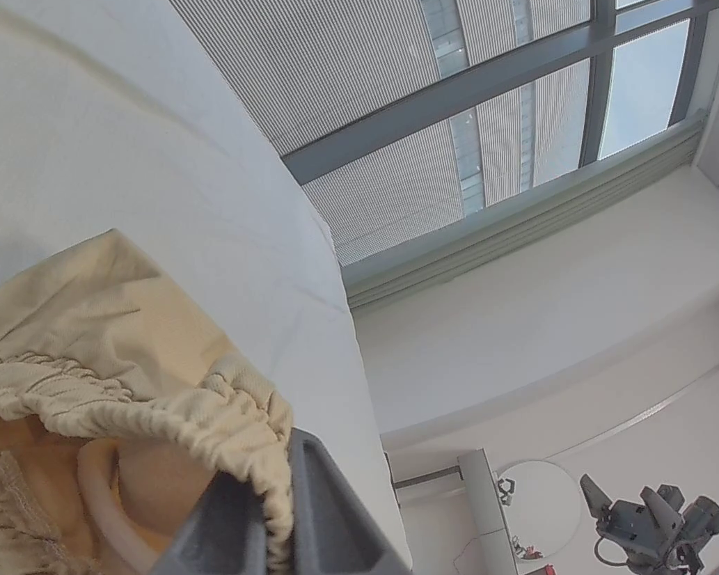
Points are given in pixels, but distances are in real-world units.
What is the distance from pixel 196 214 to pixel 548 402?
2.59m

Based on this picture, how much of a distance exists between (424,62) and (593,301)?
1.59m

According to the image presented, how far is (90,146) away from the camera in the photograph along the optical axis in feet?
1.01

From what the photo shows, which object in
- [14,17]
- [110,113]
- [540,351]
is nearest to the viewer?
[14,17]

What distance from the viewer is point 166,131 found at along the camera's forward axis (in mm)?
496

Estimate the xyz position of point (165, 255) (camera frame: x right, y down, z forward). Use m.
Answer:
(-0.238, -0.036, 0.402)

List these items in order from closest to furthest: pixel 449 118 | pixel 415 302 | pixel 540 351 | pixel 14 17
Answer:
pixel 14 17 → pixel 449 118 → pixel 540 351 → pixel 415 302

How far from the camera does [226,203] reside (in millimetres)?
647

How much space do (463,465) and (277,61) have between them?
2.33 m

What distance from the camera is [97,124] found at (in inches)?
12.87

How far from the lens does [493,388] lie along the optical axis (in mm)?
1986

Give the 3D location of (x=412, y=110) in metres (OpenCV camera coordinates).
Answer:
(0.241, -0.712, 1.392)

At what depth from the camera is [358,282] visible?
1967 millimetres

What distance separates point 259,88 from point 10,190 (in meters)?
1.19

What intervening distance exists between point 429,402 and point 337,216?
3.736ft

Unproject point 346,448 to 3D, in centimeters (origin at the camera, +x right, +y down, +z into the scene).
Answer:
(-1.8, 38.6, 84.4)

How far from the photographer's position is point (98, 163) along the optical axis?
12.45 inches

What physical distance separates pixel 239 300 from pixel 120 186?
0.27 meters

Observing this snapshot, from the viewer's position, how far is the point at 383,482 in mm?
1066

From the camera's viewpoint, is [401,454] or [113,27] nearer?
[113,27]

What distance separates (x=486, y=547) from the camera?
1.90 m

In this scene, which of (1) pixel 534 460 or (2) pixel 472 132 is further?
(1) pixel 534 460

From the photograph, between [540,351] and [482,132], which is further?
[540,351]
